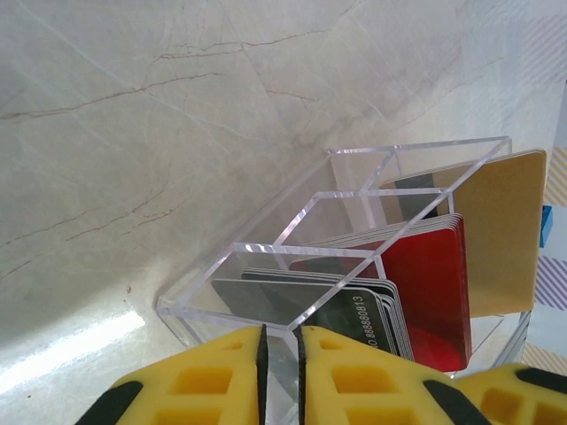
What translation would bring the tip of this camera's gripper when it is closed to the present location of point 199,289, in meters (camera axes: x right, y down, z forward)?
(-0.028, -0.008, 0.029)

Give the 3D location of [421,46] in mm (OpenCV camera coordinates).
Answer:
(77, -91, 187)

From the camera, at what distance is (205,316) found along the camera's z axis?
0.112m

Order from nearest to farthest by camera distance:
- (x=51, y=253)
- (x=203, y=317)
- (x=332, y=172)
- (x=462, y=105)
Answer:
1. (x=51, y=253)
2. (x=203, y=317)
3. (x=332, y=172)
4. (x=462, y=105)

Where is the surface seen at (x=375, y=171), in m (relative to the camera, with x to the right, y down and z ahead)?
(0.046, -0.020, 0.166)

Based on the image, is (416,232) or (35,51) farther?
(416,232)

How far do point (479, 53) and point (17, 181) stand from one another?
0.904ft

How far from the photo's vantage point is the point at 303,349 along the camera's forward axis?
0.075m

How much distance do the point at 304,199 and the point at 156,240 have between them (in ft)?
0.214

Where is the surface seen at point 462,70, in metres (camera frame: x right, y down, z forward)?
(0.121, -0.094, 0.226)

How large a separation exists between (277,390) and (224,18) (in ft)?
0.373

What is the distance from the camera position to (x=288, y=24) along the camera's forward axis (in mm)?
125

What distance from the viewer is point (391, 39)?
16.8cm

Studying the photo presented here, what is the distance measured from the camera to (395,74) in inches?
6.93

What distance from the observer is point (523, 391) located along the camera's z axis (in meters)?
0.106

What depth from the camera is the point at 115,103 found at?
3.63 inches

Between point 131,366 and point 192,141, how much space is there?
0.246 ft

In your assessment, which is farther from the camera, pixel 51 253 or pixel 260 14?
pixel 260 14

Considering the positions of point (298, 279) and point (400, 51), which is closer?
point (298, 279)

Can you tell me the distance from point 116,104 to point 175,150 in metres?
0.021

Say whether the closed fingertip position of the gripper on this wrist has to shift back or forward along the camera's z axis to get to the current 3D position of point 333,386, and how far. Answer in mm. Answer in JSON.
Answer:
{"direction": "back", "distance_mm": 32}

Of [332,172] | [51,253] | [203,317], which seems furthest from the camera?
[332,172]

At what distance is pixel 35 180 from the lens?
8.4 centimetres

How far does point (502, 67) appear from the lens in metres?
0.272

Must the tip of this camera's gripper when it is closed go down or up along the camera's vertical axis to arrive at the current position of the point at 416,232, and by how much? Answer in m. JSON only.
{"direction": "up", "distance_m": 0.029}

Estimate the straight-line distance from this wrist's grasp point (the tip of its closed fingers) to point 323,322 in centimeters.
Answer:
2.0

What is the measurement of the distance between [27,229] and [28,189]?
0.40 inches
